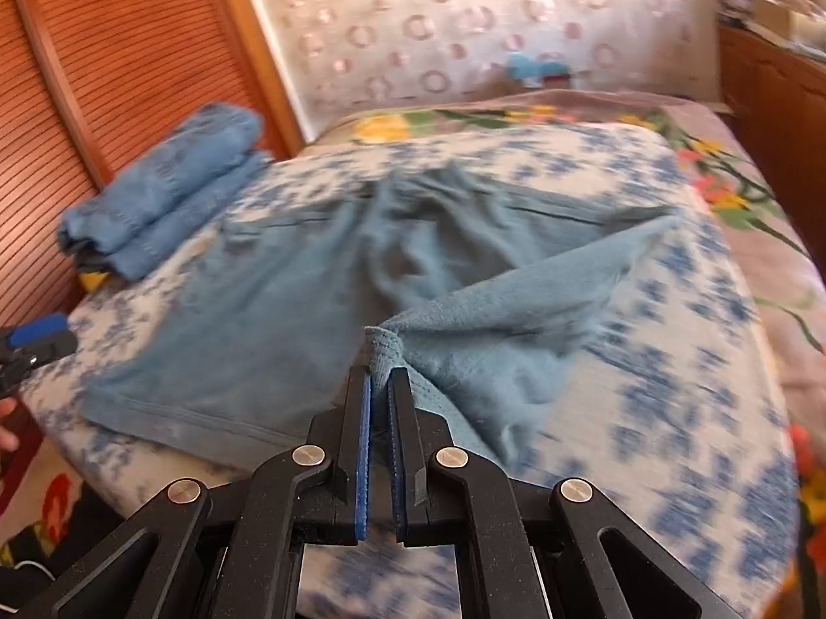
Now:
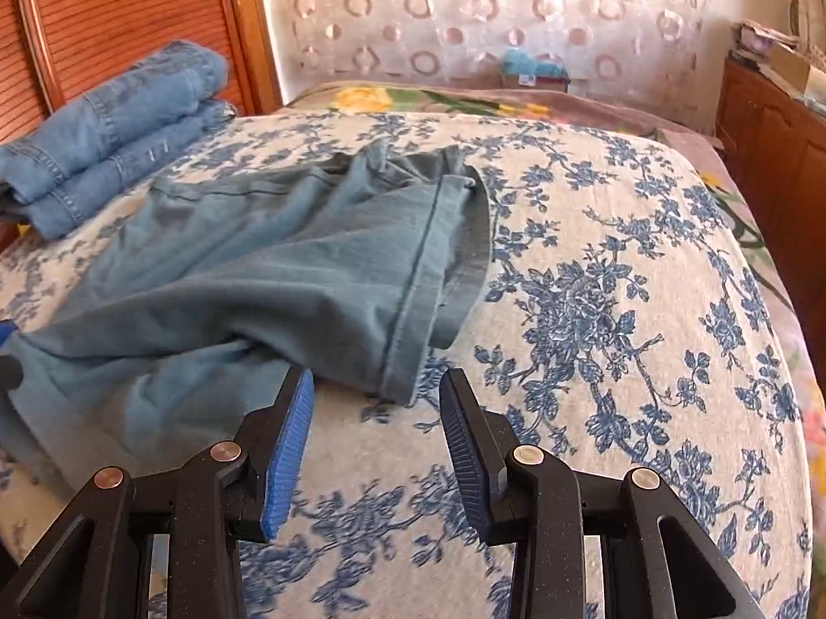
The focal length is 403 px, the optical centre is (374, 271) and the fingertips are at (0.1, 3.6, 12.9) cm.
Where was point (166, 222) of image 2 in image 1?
[237, 253]
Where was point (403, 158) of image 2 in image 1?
[418, 177]
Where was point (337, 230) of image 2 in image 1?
[374, 241]
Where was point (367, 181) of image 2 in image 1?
[393, 199]
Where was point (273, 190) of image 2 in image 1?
[318, 217]
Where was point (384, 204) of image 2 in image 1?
[409, 216]
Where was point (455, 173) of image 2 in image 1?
[462, 182]
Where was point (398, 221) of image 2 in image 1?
[422, 229]
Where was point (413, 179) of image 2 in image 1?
[429, 192]
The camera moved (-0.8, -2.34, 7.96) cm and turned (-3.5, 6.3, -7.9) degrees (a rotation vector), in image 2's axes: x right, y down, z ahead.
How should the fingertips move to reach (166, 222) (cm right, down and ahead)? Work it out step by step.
Match in image 1: (237, 253)
Lens distortion: too large to triangulate
Depth ≈ 27.4 cm
Right of the camera ≈ -15.7 cm
Down from the camera ≈ -3.7 cm
From the fingertips = (right, down, depth) - fingertips = (-15.7, -3.7, 27.4) - (0.1, 3.6, 12.9) = (-15.8, -7.3, 14.5) cm
Is that point where the fingertips would close? no
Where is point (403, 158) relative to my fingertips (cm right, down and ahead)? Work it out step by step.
Match in image 1: (418, 177)
Lens distortion: small
Without the rotation = (418, 177) rotated by (3.5, -6.3, 7.9) degrees = (388, 156)
Disparity in x = 388 - 403 = -15 px
Pixels from centre = 388 - 374 = 14 px
Depth = (focal length × move right - pixels from centre × move ahead) / disparity = (403 × (-0.8) - 14 × 7.96) / (-15) = (-322.4 - 111.44) / (-15) = -433.84 / (-15) = 28.9 cm
Right of the camera ≈ 2.1 cm
Down from the camera ≈ -8.4 cm
From the fingertips = (right, down, depth) - fingertips = (2.1, -8.4, 28.9) - (0.1, 3.6, 12.9) = (2.0, -12.0, 16.0) cm
Is that point where the fingertips would close? no
